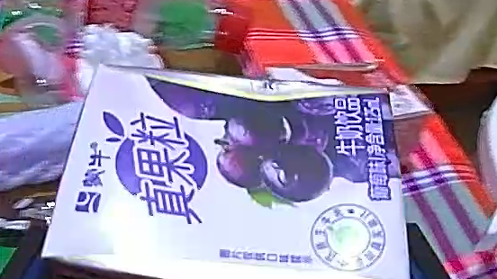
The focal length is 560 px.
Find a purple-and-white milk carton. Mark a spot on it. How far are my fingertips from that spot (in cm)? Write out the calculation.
Where the fingertips would meet: at (219, 233), depth: about 13.1 cm
Purple-and-white milk carton: at (216, 205), depth: about 10.2 cm
Forward = object depth - fingertip depth = 10.2 - 13.1 = -2.9 cm
Right of the fingertips: about -0.1 cm
Down from the fingertips: about -1.3 cm
Total distance = sqrt(forward^2 + right^2 + down^2) = sqrt((-2.9)^2 + (-0.1)^2 + (-1.3)^2) = 3.2 cm
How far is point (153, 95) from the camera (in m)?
0.118
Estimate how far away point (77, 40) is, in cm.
28.9
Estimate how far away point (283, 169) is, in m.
0.108
